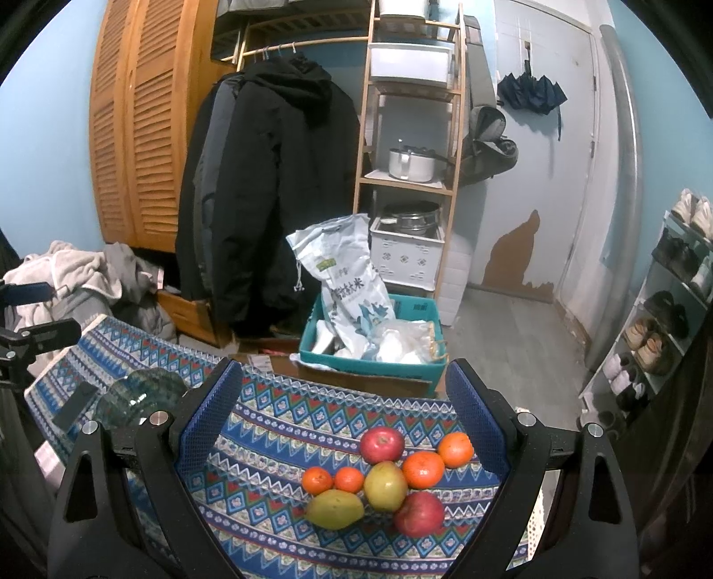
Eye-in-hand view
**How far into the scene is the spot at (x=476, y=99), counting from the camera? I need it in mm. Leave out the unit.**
605

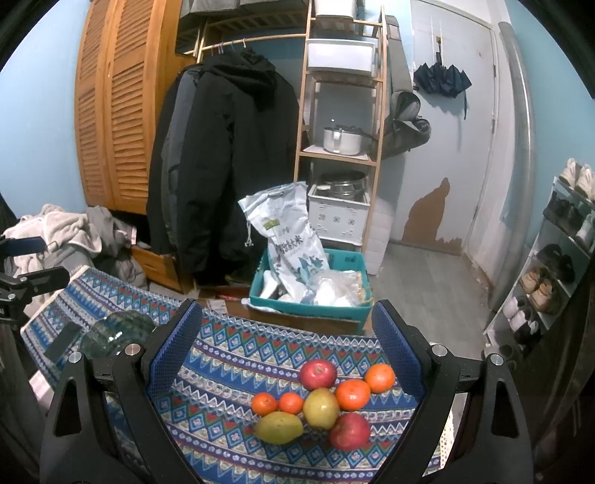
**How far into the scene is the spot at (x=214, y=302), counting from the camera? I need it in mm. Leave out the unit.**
852

